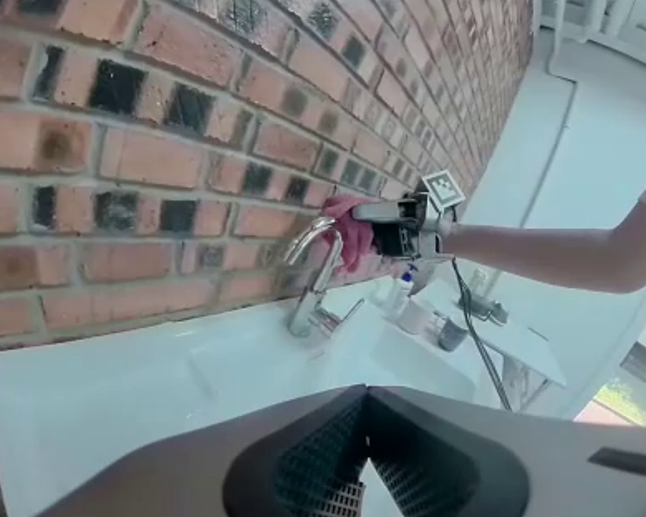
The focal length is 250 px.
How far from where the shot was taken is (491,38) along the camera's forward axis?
1.892 feet

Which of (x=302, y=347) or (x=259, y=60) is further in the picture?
(x=302, y=347)

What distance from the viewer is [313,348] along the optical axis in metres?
0.504

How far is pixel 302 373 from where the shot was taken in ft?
1.454

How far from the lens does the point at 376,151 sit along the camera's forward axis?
0.505 metres

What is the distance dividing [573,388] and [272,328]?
195.1cm

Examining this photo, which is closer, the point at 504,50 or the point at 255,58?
the point at 255,58

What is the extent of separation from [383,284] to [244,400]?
650 mm

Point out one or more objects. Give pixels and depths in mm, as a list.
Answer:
- faucet [308, 305]: 486 mm
- cloth [348, 231]: 385 mm

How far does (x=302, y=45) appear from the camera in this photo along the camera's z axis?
0.274 m

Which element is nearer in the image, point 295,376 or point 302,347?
point 295,376

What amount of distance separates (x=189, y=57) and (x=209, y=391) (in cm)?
41.4

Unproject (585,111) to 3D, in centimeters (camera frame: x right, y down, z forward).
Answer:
(160.1, -96.1, 89.9)

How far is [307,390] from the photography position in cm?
41.9

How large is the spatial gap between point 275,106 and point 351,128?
0.166 meters

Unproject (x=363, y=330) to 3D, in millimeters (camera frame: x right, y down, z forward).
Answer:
(106, 196, 653)

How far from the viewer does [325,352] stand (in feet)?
1.692

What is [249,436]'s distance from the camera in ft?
0.224
